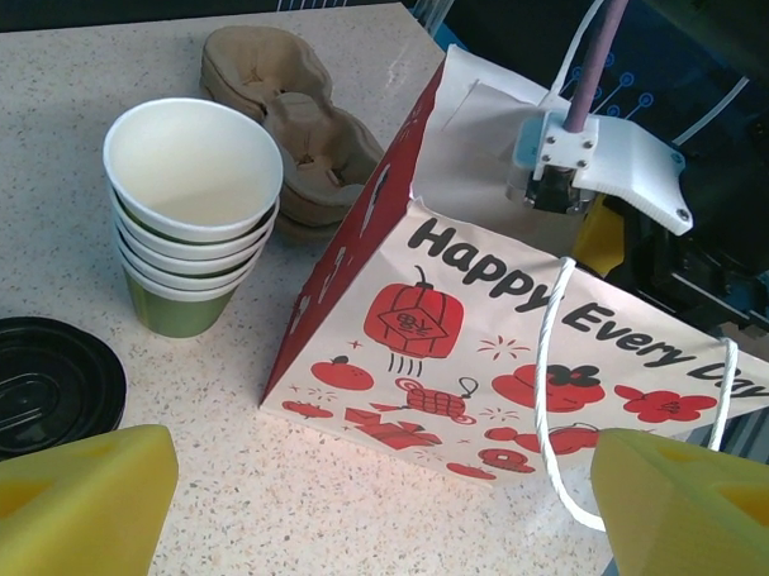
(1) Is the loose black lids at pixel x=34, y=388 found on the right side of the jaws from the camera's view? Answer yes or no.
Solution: No.
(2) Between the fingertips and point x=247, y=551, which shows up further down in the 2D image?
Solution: Point x=247, y=551 is further down in the 2D image.
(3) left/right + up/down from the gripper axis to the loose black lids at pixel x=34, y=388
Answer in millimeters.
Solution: The sideways and vertical offset from the gripper's axis to the loose black lids at pixel x=34, y=388 is 204 mm left and 118 mm down.
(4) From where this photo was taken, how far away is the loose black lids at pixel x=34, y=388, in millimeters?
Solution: Looking through the camera, the loose black lids at pixel x=34, y=388 are about 286 mm away.
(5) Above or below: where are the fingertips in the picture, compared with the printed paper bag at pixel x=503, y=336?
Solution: The fingertips appear below the printed paper bag at pixel x=503, y=336 in the picture.
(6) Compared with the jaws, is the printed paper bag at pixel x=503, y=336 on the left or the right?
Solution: With respect to the fingers, the printed paper bag at pixel x=503, y=336 is located on the right.
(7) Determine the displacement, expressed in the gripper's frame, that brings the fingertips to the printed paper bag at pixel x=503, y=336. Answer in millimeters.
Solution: Measured from the fingertips in the tool frame, the printed paper bag at pixel x=503, y=336 lies 55 mm right, 56 mm down and 122 mm forward.
